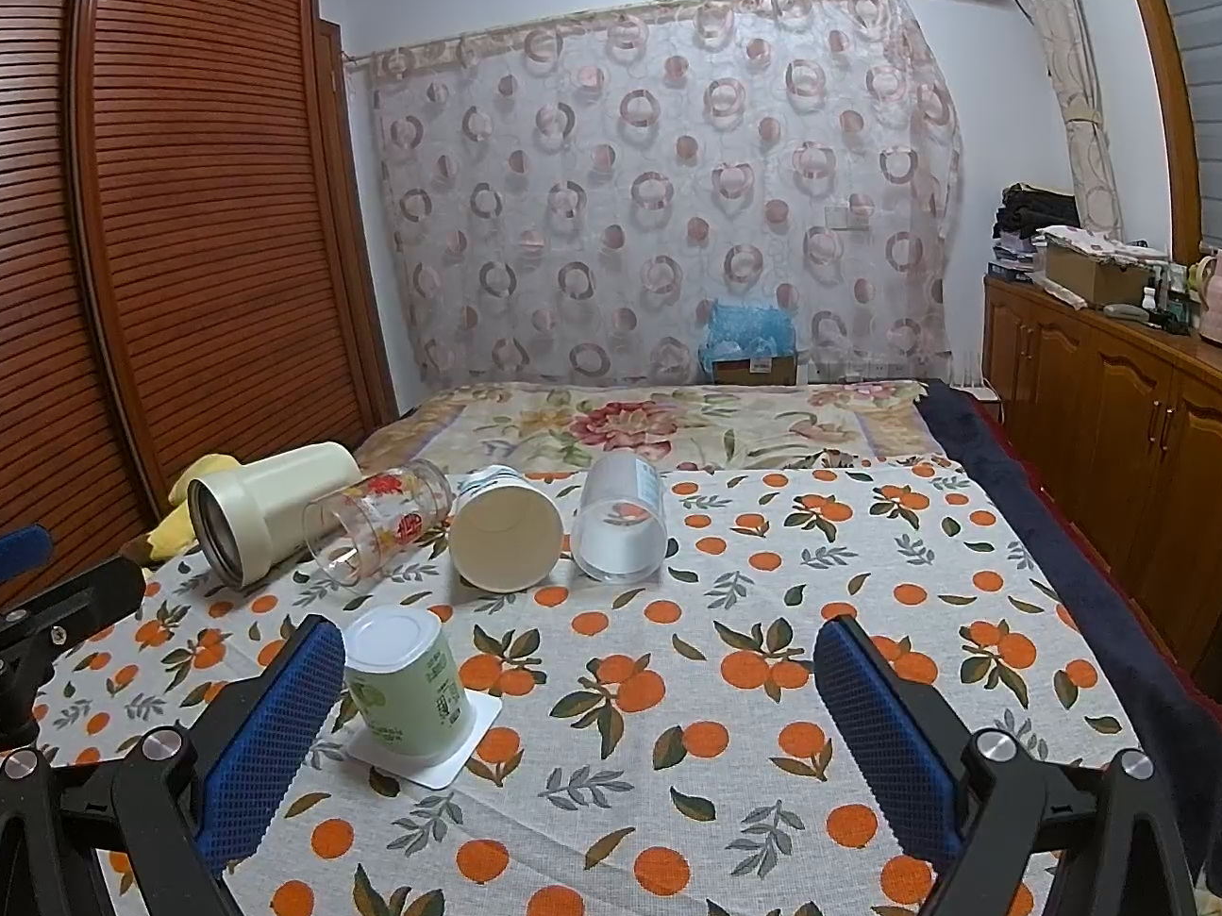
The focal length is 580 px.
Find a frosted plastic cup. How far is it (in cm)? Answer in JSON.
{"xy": [621, 521], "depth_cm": 34.0}
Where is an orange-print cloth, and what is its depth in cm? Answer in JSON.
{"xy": [663, 853], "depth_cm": 18.3}
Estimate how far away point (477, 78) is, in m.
1.945
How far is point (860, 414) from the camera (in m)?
1.279
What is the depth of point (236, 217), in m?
1.005
